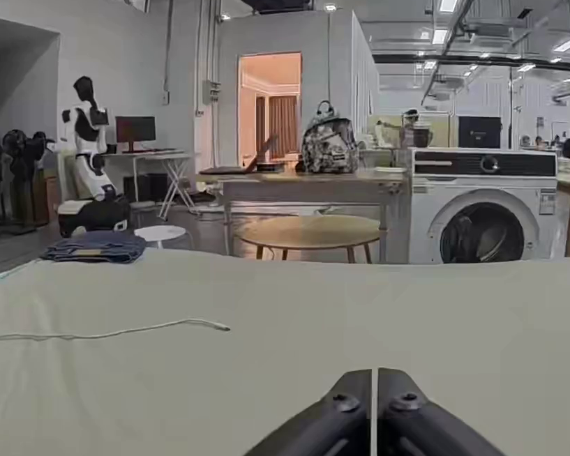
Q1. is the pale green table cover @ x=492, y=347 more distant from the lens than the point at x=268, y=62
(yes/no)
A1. No.

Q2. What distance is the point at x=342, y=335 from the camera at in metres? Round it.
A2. 0.6 m.

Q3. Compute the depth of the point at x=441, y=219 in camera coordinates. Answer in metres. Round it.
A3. 1.5 m.

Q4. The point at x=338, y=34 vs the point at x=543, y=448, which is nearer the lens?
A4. The point at x=543, y=448.

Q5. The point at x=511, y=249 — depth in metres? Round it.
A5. 1.4 m.

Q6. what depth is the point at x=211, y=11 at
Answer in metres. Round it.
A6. 6.1 m.

